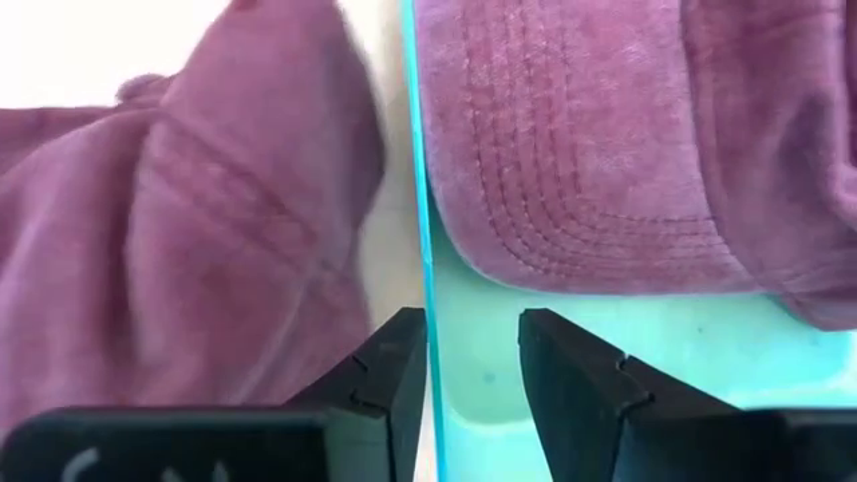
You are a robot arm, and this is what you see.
Input: Is the teal tray at (727, 342) left or right of the gripper, and by how much?
Output: right 10.0 cm
Input: how far left right up down to get on the maroon hat at (638, 119)
Output: right 4.8 cm / up 4.6 cm
Input: Compute the depth of the teal tray at (727, 342) in camera coordinates.
Output: approximately 16.0 cm
Input: Distance from the jaw tips to the maroon hat at (638, 119) along the approach axis?
Output: approximately 3.0 cm
